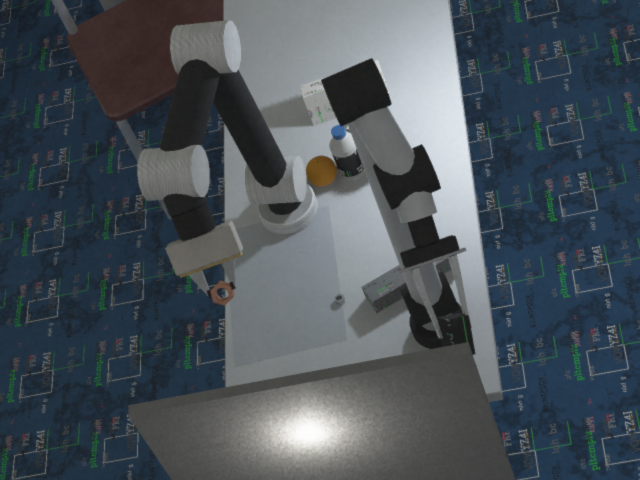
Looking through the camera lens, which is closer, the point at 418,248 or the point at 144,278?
the point at 418,248

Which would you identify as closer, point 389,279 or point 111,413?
point 389,279

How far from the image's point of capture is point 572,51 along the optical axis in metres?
4.66

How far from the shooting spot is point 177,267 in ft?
9.74

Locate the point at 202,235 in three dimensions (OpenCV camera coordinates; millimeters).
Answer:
(-215, -8, 2952)

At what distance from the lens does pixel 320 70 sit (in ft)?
12.00

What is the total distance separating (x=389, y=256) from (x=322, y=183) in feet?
0.80

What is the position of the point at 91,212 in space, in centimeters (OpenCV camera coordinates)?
(-67.6, -8.1, 476.9)

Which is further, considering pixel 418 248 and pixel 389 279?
pixel 389 279

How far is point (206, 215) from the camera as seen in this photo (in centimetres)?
294.4

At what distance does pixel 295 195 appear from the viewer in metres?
3.30

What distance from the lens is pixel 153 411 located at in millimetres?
2588

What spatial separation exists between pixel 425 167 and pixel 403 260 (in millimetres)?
161

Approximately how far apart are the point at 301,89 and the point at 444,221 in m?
0.46

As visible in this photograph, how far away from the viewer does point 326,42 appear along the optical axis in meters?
3.71

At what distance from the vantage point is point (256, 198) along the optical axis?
10.904 ft

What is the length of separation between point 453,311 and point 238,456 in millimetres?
571
